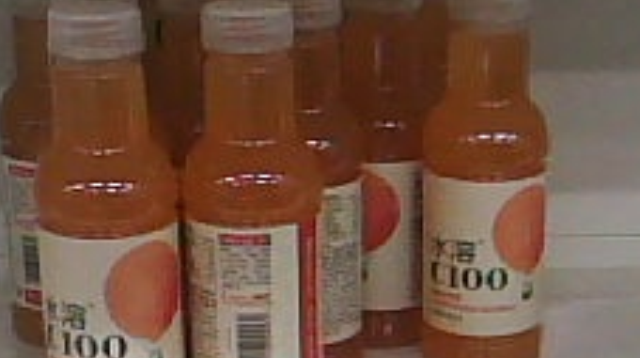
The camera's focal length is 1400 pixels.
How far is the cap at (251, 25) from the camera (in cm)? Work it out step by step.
Actual size ≈ 3.8 cm
Opposite edges: (201, 25), (291, 25)
Apparent size = 291 − 201 = 90 px
Distance = focal length × actual size ÷ apparent size = 1400 × 3.8 ÷ 90 = 59.1 cm
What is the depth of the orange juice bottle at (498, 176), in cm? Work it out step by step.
Actual size ≈ 5.7 cm
Opposite edges: (427, 175), (542, 177)
Apparent size = √((542 − 427)² + (177 − 175)²) = 115 px
Distance = focal length × actual size ÷ apparent size = 1400 × 5.7 ÷ 115 = 69.4 cm
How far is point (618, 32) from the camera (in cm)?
83.3
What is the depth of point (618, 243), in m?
0.876
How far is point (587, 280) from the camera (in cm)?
85.6
